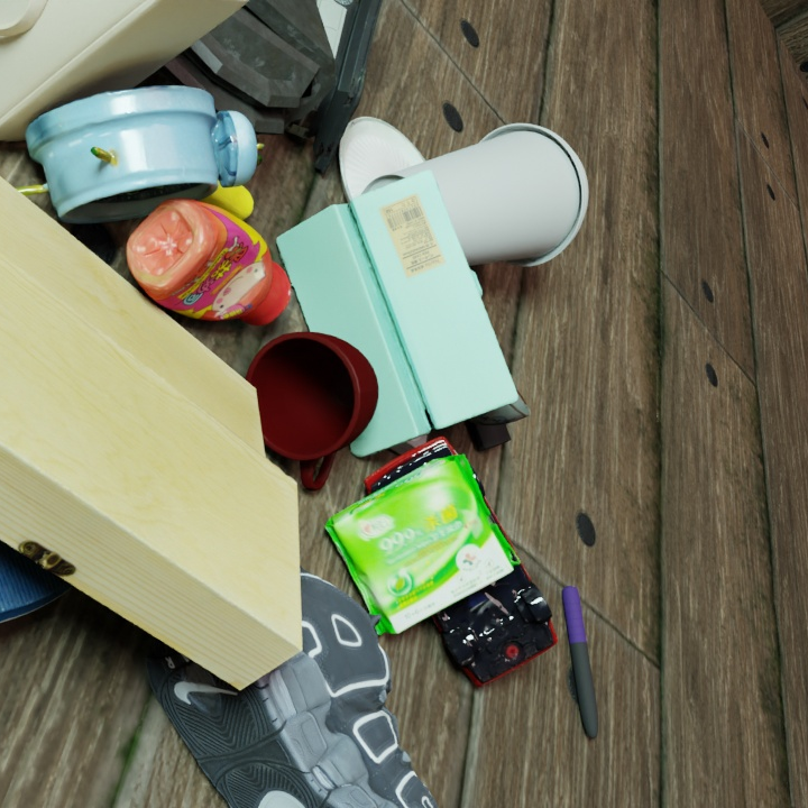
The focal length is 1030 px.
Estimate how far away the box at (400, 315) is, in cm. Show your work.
Edges: (358, 196), (442, 429)
Physical size across the line of sight ≈ 18.5 cm
Apparent size = √((442 − 358)² + (429 − 196)²) = 248 px
Distance from the camera = focal length × physical size ÷ apparent size = 1030 × 18.5 ÷ 248 = 76.8 cm
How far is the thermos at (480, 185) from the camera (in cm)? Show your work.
Edges: (364, 191), (589, 191)
Physical size across the line of sight ≈ 19.8 cm
Apparent size = 589 − 364 = 225 px
Distance from the camera = focal length × physical size ÷ apparent size = 1030 × 19.8 ÷ 225 = 90.6 cm
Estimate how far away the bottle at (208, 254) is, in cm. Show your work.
Edges: (129, 270), (284, 271)
Physical size across the line of sight ≈ 10.2 cm
Apparent size = √((284 − 129)² + (271 − 270)²) = 155 px
Distance from the camera = focal length × physical size ÷ apparent size = 1030 × 10.2 ÷ 155 = 67.8 cm
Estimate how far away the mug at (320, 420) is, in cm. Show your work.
Edges: (346, 341), (268, 449)
Physical size across the line of sight ≈ 9.4 cm
Apparent size = √((346 − 268)² + (449 − 341)²) = 133 px
Distance from the camera = focal length × physical size ÷ apparent size = 1030 × 9.4 ÷ 133 = 72.8 cm
